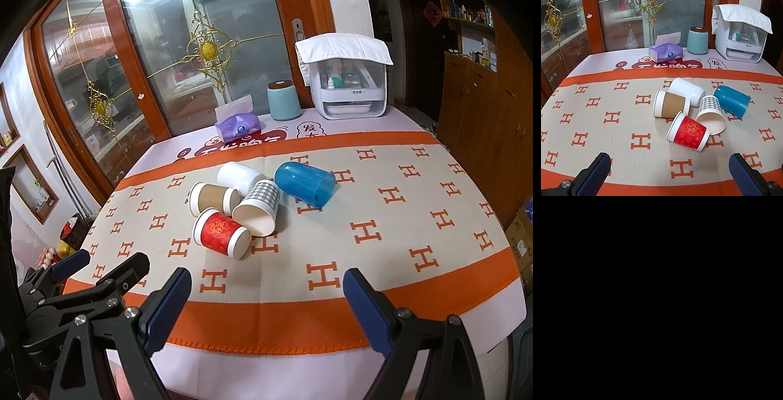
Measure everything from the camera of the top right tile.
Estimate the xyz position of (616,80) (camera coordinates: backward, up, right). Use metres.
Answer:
(-0.531, 0.073, -0.179)

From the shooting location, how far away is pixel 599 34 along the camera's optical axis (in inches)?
28.78

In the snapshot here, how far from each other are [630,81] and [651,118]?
20.6 cm

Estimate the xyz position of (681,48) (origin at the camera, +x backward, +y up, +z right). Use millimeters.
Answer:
(-633, 233, 90)

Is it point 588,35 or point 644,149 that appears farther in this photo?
point 588,35

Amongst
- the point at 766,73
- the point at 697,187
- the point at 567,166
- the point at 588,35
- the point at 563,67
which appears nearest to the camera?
the point at 697,187

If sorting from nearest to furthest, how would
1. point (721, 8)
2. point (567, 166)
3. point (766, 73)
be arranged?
point (567, 166)
point (721, 8)
point (766, 73)

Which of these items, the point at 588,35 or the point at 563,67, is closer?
the point at 588,35

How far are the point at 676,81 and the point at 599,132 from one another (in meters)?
0.257

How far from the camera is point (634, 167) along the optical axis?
0.881ft

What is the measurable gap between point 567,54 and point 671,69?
1.222 meters

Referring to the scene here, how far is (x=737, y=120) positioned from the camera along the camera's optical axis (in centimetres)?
35.7

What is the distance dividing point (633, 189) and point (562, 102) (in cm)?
43.3

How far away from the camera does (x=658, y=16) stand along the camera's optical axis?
2.338ft

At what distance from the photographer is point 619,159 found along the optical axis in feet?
0.929

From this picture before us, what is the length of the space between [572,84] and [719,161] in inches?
24.99

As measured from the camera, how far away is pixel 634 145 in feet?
1.027

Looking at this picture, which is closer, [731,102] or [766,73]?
[731,102]

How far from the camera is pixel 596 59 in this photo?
729mm

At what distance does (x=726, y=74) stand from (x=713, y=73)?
61mm

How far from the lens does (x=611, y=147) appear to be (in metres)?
0.308

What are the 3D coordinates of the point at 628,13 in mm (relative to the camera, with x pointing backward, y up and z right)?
(-688, 493, -191)

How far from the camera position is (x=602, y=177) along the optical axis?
8.8cm
